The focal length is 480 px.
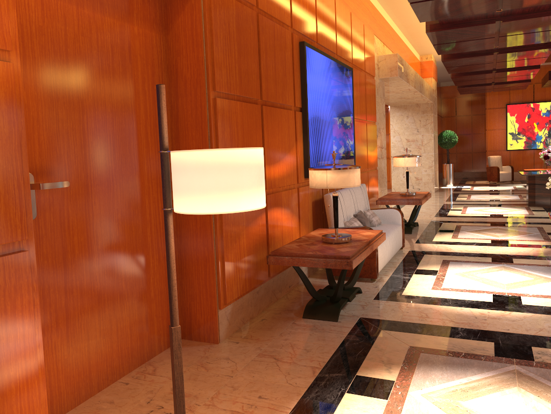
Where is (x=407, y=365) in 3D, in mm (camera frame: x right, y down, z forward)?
(857, 1157, 3107)

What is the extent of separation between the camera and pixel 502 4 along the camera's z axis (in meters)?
6.42

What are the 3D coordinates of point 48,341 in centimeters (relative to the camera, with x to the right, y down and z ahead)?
(-124, 83, 260)

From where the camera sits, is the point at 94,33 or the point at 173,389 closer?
the point at 173,389

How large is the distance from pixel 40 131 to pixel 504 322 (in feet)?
11.8

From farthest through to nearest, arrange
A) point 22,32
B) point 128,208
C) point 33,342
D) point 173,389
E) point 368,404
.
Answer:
point 128,208 > point 368,404 > point 22,32 > point 33,342 > point 173,389

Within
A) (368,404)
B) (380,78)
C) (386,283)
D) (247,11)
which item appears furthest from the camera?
(380,78)

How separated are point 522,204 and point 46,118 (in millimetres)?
10964

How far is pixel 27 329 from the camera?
2.06 m

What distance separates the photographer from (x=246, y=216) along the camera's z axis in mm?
3925

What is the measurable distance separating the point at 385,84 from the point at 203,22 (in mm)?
7056

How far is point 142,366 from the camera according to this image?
10.7ft

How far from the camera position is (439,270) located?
5435mm

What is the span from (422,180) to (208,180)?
46.6 feet

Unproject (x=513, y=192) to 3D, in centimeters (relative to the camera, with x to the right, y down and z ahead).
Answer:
(679, 14, 1363)

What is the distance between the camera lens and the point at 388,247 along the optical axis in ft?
18.3

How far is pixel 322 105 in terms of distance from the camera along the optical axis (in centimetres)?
561

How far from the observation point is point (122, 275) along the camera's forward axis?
313 centimetres

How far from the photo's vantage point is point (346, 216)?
5546mm

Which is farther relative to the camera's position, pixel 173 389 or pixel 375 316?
pixel 375 316

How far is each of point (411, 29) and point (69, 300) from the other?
10514 millimetres

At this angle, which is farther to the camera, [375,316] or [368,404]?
[375,316]

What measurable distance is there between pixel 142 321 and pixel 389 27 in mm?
8527
